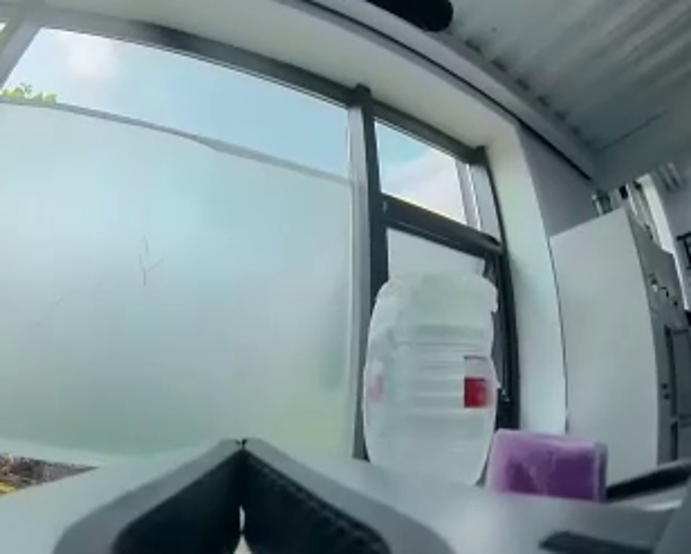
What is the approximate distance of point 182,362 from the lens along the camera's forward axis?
0.95 meters

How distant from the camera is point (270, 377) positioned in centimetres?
110.2

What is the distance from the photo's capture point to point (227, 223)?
1156mm

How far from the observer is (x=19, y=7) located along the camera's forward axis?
782 millimetres

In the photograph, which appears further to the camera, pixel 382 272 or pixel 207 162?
pixel 382 272

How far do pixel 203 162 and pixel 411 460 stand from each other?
1.16 meters

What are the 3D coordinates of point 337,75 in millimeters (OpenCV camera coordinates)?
(8, -1013, 1587)

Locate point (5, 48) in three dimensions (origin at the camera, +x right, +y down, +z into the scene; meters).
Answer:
(-1.275, -0.968, 0.733)

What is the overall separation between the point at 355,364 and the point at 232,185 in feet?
2.70

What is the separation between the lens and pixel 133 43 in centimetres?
113.2

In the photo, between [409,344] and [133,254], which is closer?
[409,344]

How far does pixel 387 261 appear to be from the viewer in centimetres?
138.9

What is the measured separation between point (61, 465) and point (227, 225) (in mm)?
976

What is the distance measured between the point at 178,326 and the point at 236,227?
420 mm

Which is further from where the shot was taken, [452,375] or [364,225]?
[364,225]

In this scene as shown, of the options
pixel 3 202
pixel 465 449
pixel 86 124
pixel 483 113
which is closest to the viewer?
pixel 465 449

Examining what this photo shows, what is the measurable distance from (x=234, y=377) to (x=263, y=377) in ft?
0.33

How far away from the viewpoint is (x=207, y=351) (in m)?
1.01

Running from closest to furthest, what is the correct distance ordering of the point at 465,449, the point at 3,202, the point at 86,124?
the point at 465,449
the point at 3,202
the point at 86,124

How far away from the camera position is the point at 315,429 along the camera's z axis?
1145mm

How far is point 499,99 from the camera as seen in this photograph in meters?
1.87

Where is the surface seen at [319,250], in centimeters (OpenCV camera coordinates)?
(-9.8, -10.6, 134.0)

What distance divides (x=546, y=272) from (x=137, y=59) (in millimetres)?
2139
